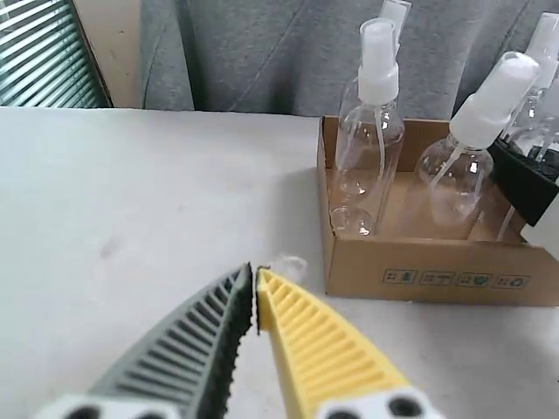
> What distance separates the spot at (231, 28) from the camera?
Approximately 419 mm.
> distance camera the spot at (88, 221)
Approximately 317 mm.
> Need depth of the spot at (323, 184) from the camera.
Approximately 302 mm.
